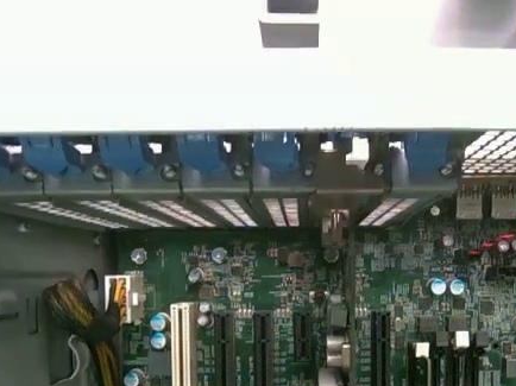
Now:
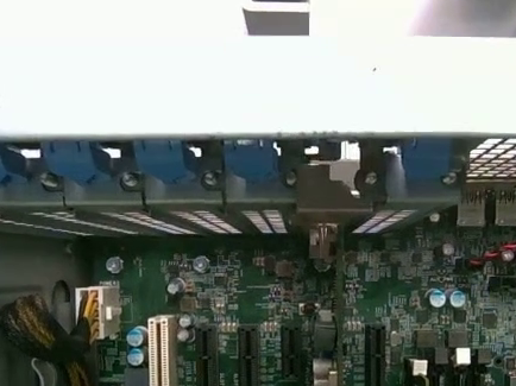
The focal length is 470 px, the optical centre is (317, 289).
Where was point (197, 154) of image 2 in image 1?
[228, 150]
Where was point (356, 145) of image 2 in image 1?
[365, 140]
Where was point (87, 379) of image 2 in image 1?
[114, 360]
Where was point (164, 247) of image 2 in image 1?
[184, 240]
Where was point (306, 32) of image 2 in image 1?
[315, 44]
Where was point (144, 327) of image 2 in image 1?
[166, 313]
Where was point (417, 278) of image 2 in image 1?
[419, 268]
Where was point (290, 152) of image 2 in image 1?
[308, 147]
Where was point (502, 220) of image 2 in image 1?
[498, 213]
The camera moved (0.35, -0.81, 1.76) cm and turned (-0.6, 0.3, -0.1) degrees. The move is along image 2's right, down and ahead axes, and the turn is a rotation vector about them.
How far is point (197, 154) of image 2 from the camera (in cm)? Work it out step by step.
Same point in image 1: (228, 150)
Lens distortion: small
Corrected for the turn = (228, 150) rotated by (0.6, -0.3, 0.1) degrees = (225, 144)
Disparity in x = 225 - 197 = 28 px
Pixels from centre = 225 - 317 = -92 px
Depth = (focal length · move right - pixels from centre · move ahead) / disparity = (470 · 0.35 - (-92) · 1.76) / 28 = (164.5 - (-161.92)) / 28 = 326.42 / 28 = 11.7 cm
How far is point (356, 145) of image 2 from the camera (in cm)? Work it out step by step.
Same point in image 1: (365, 140)
Lens distortion: small
Corrected for the turn = (365, 140) rotated by (0.6, -0.3, 0.1) degrees = (363, 135)
Disparity in y = 135 - 145 = -10 px
Pixels from centre = 135 - 289 = -154 px
Depth = (focal length · move down - pixels from centre · move ahead) / disparity = (470 · (-0.81) - (-154) · 1.76) / (-10) = (-380.7 - (-271.04)) / (-10) = -109.66 / (-10) = 11.0 cm
